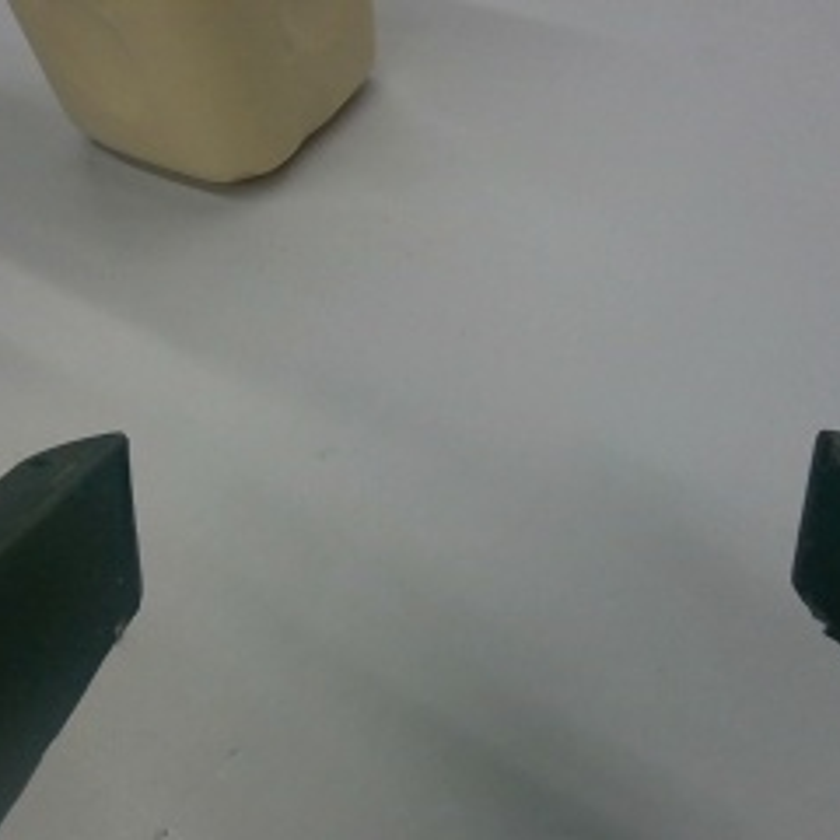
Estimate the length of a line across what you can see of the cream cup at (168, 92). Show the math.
Actual size ≈ 8.7 cm
Edge pixels: (57, 92), (355, 92)
Apparent size = 355 - 57 = 298 px
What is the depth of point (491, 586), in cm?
15.2
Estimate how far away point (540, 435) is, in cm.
17.0
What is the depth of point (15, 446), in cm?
18.2
